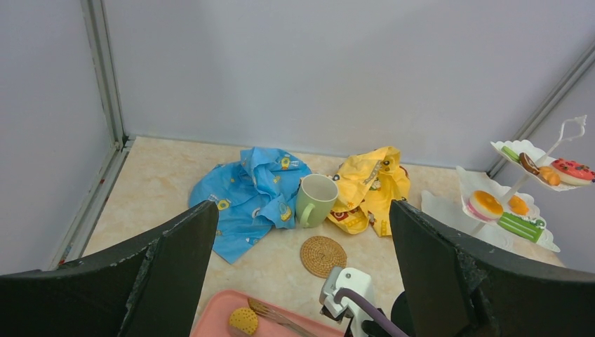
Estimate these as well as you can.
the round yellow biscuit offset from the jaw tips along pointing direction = 5 centimeters
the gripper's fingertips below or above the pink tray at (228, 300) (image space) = above
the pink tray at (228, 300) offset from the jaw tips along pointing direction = 8 centimeters
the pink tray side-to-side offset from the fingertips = 13 centimeters left
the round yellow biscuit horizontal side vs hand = left
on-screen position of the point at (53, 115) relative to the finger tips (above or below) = above
